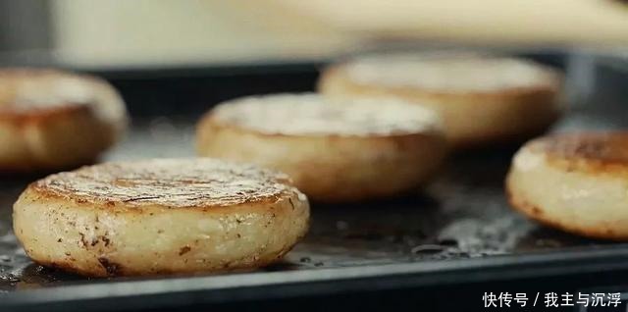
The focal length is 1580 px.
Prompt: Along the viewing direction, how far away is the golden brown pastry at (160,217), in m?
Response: about 0.422 m

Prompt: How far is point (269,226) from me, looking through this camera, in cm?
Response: about 43.5 cm

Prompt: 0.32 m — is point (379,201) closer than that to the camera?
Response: nope

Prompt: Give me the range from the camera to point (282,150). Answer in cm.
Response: about 53.5 cm

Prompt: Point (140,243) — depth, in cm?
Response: about 42.1 cm

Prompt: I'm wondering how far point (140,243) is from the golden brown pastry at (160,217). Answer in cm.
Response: about 0.9 cm

